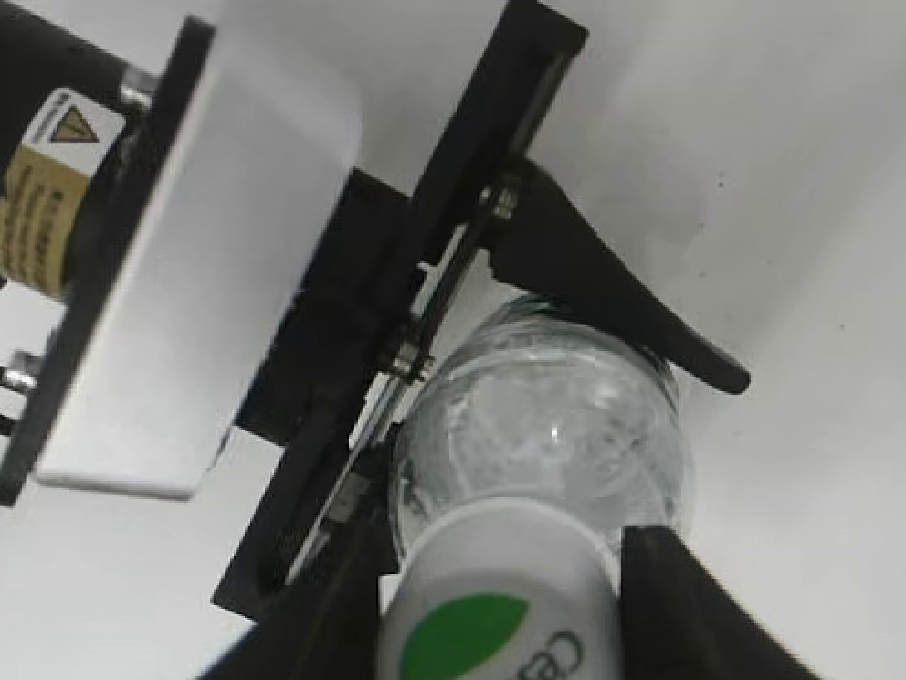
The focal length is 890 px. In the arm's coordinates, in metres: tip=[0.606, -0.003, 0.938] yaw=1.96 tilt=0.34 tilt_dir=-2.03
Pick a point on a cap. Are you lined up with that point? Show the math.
Cap: pixel (499, 668)
Spot straight below the gripper: (504, 595)
Gap right in the image ≈ 0.006 m
Gap up in the image ≈ 0.004 m
Image right, in the arm's axes = (cos(yaw), sin(yaw)) = (cos(1.96), sin(1.96)) = (-0.379, 0.925)
Image up, in the arm's axes = (-sin(yaw), cos(yaw)) = (-0.925, -0.379)
Move = gap right × image right + gap up × image up = 0.006 × (-0.379, 0.925) + 0.004 × (-0.925, -0.379) = (-0.006, 0.004) m
Target = tip + move = (0.606, -0.003) + (-0.006, 0.004) = (0.600, 0.001) m
Length of the move = √((-0.006)² + 0.004²) = 0.007 m
Lined up (within 0.02 m)? 0.007 < 0.02, so yes
